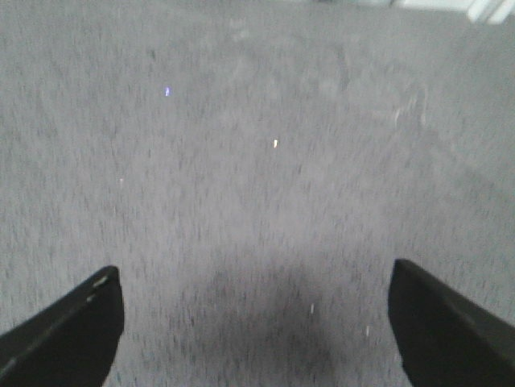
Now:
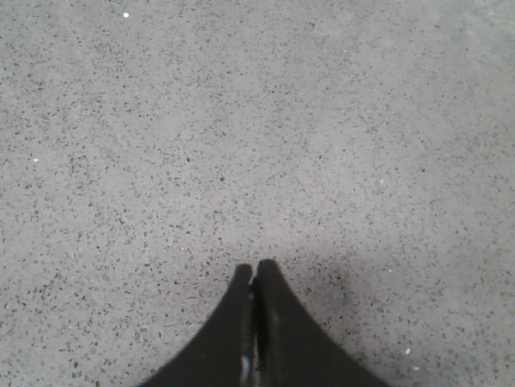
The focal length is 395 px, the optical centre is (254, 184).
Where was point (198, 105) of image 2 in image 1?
[201, 264]
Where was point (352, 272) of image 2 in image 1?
out of view
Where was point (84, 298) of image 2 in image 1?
out of view
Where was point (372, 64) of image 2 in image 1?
[354, 206]
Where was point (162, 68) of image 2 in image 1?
[167, 225]
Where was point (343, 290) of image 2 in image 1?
out of view
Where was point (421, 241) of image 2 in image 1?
out of view
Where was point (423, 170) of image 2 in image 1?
hidden
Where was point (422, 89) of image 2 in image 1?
[398, 230]
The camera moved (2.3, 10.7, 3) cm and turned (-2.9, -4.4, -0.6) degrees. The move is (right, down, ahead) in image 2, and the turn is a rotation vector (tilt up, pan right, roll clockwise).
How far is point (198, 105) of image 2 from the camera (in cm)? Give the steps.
In image 1: (201, 264)
Lens distortion: small
Corrected for the turn = (201, 264) rotated by (2.9, 4.4, 0.6) degrees = (231, 242)
Shift in y = 242 − 105 = 137 px
Pixels from centre = 242 − 184 = 58 px
Depth = (focal length × move down − pixels from centre × move ahead) / shift = (395 × 10.7 − 58 × 3) / 137 = (4226.5 − 174) / 137 = 4052.5 / 137 = 29.6 cm
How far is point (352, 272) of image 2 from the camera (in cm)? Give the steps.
In image 1: out of view, so can't triangulate
Depth by eye ≈ 25.2 cm
